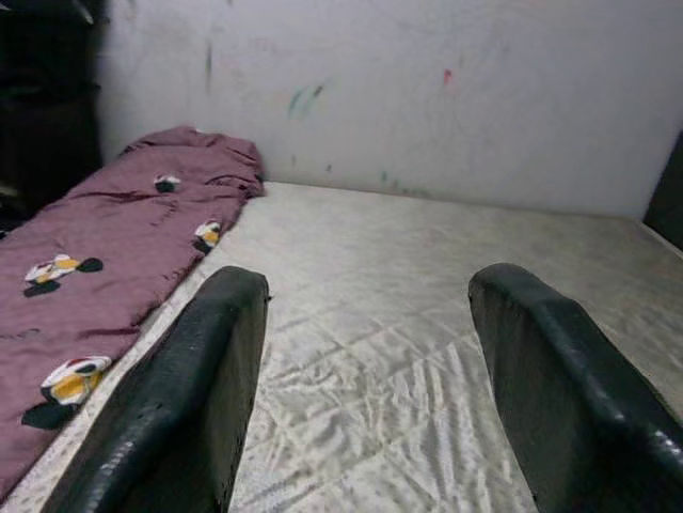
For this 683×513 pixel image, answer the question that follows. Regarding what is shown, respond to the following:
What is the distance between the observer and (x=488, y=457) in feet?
1.901

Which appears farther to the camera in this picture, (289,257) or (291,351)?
(289,257)

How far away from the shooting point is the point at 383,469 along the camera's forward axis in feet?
1.808

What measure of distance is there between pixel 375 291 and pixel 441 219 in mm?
460

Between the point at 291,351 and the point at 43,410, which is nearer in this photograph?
the point at 43,410

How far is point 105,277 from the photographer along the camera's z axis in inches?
33.41

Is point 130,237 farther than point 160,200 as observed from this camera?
No

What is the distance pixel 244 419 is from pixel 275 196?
50.14 inches

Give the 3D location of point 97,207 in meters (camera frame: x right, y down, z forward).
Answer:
(-0.611, -0.107, 1.087)

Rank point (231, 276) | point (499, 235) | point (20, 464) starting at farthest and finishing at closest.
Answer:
point (499, 235), point (20, 464), point (231, 276)

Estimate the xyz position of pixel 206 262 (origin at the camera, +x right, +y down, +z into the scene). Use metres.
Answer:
(-0.298, 0.025, 0.956)

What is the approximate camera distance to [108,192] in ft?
3.722

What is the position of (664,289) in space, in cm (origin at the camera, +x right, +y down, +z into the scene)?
(75.0, 8.9, 101.9)

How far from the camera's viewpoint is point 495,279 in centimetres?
9.1

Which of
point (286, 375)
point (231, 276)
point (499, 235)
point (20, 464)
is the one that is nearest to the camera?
point (231, 276)

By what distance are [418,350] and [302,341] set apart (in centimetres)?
20.2

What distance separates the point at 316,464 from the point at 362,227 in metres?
0.720

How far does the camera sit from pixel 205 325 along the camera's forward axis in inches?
2.71

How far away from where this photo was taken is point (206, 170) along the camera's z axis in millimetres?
1261

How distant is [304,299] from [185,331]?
2.624 ft

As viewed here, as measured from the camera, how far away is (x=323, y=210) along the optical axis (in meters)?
1.266

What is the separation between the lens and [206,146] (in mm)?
1352

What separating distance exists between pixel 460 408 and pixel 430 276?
37.5cm
